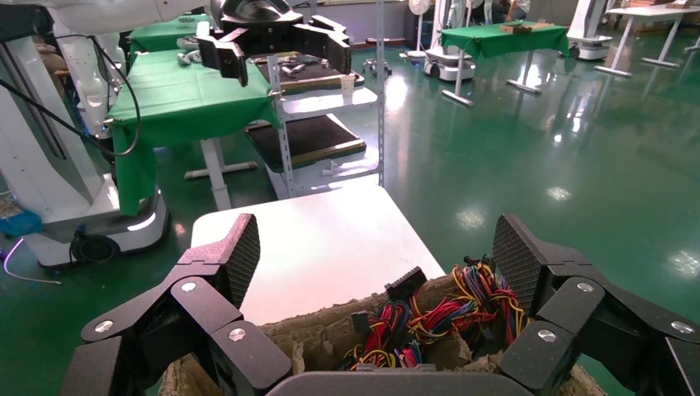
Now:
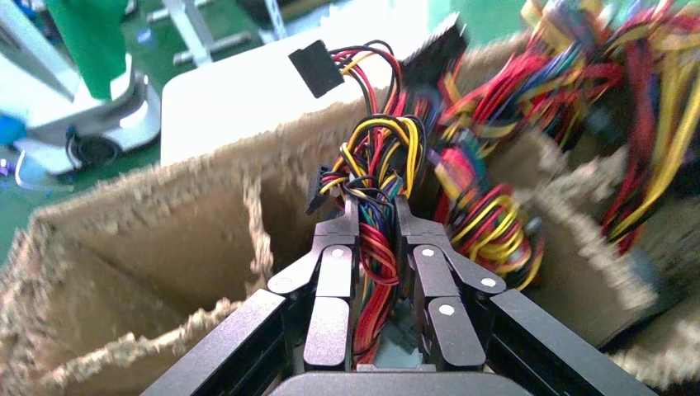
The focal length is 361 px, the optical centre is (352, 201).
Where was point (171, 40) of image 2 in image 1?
[188, 158]
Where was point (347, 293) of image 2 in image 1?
out of view
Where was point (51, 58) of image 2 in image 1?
[86, 168]
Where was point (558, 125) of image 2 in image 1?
[472, 330]
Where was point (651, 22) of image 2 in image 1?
[508, 293]
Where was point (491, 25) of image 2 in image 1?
[459, 188]
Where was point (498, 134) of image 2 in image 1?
[437, 335]
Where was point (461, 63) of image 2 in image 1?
[422, 288]
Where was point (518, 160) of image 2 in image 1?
[447, 350]
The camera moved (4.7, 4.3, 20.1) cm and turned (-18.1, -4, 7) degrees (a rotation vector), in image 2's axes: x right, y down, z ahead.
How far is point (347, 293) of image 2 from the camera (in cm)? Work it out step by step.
In image 1: out of view, so can't triangulate
Depth ≈ 9.3 cm
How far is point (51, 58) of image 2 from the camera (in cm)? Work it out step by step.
In image 1: (86, 168)
Lens distortion: small
Corrected for the turn = (86, 168) rotated by (18.1, 4, -7) degrees = (98, 84)
Parallax in x = 98 − 51 = 47 px
Pixels from centre = 98 − 352 = -254 px
Depth = (focal length × move right − pixels from centre × move ahead) / parallax = (361 × 4.7 − (-254) × 20.1) / 47 = (1696.7 − (-5105.4)) / 47 = 6802.1 / 47 = 144.7 cm
